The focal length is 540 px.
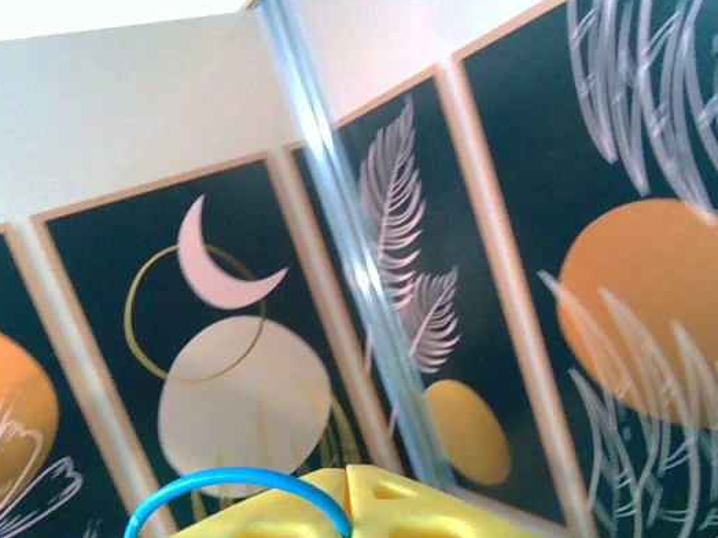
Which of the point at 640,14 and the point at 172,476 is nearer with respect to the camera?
the point at 640,14

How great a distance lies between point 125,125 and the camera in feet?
2.248

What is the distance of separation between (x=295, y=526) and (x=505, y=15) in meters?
0.571

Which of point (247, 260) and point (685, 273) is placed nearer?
point (685, 273)

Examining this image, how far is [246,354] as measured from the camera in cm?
75.7

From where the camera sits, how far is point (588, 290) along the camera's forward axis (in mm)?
572

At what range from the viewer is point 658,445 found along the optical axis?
56.7 cm

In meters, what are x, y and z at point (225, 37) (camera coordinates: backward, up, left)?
(-0.764, 0.323, 0.187)

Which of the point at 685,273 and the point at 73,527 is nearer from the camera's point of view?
the point at 685,273

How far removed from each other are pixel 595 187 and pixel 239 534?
1.741 feet

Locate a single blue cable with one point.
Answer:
(238, 476)

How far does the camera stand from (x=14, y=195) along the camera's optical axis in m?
0.611

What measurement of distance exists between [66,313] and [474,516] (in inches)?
26.43

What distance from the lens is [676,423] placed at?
1.782 ft

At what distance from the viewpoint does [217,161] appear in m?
0.749

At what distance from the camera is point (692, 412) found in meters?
0.525

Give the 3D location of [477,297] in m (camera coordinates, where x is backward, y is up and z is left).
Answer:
(-0.707, -0.037, -0.151)

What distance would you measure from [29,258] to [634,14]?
2.155 ft
